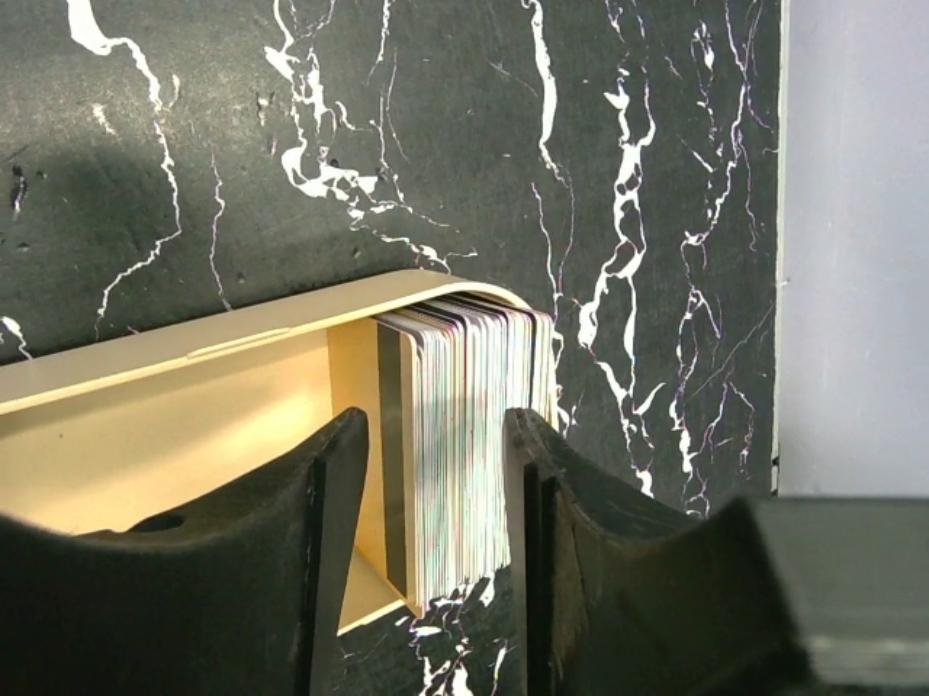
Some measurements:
(1) how far sideways is the tan tray at <121, 428> from the tool tip
(Unit: centimeters)
Solution: left by 9.4
(2) Report the distance the tan tray at <121, 428> lies ahead of the fingertips along the gripper's heading. (Unit: centimeters)
Solution: 0.9
